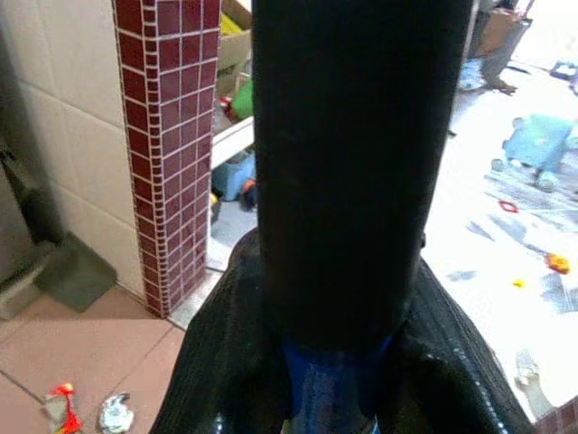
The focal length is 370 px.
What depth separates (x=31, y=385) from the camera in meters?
0.76

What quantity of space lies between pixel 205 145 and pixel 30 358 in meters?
0.60

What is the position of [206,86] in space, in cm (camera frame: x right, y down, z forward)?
(-14.5, -22.6, 64.9)

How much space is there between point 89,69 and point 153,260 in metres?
0.39

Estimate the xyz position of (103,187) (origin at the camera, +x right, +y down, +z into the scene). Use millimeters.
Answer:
(-379, -53, 750)

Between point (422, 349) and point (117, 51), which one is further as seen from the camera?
point (117, 51)

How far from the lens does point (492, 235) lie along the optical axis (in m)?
1.39

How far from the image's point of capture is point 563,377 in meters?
0.88

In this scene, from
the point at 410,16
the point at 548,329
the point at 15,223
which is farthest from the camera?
the point at 548,329

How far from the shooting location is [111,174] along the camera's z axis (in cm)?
70.7

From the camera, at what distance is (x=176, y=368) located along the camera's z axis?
0.198 feet

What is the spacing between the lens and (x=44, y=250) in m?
0.89

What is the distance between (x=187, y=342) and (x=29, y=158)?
935mm

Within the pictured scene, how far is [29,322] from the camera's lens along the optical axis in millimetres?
850

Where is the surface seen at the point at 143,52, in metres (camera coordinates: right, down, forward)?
(-0.200, -0.222, 0.504)

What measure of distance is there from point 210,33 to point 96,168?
354mm

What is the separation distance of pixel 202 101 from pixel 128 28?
0.603 feet

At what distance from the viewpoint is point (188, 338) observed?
63 mm

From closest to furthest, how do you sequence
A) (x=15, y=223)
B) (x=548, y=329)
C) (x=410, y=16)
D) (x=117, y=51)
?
1. (x=410, y=16)
2. (x=117, y=51)
3. (x=15, y=223)
4. (x=548, y=329)

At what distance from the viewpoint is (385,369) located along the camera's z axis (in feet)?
0.21

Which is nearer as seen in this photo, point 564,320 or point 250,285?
point 250,285

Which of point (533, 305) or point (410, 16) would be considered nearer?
point (410, 16)

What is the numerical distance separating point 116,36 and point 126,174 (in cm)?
25.3
